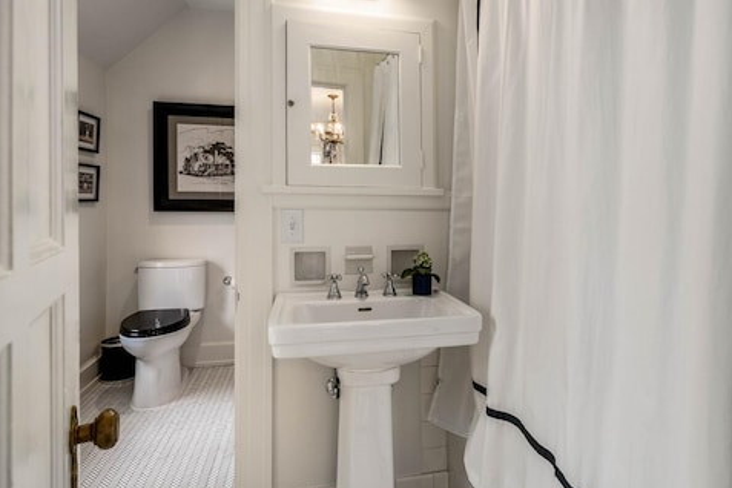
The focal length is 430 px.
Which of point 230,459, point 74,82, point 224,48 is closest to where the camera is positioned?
point 74,82

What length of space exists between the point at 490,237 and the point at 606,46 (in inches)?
28.3

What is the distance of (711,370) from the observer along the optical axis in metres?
0.55

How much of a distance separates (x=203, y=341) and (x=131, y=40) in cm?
210

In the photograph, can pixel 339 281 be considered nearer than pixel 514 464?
No

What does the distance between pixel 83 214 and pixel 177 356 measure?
104 cm

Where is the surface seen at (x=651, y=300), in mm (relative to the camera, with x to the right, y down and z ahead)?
(473, 92, 683)

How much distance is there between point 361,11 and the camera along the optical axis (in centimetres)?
162

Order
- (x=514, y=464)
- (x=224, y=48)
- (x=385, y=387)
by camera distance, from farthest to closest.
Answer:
(x=224, y=48)
(x=385, y=387)
(x=514, y=464)

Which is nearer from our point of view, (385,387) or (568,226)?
(568,226)

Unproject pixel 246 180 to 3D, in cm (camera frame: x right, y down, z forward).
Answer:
(-42, -23, 159)

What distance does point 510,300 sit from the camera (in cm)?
122

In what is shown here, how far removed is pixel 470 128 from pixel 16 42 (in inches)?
54.5

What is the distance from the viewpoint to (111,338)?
3.12 metres

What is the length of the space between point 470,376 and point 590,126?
3.35 ft

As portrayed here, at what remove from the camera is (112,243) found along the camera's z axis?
3133mm

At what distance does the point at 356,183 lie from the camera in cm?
165

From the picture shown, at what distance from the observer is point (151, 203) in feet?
10.3

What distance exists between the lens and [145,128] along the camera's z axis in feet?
10.2

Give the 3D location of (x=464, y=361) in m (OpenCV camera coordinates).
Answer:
(0.37, 0.43, 1.59)

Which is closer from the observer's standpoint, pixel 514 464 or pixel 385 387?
pixel 514 464

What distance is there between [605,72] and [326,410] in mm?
1466

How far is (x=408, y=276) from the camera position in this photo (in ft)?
5.48
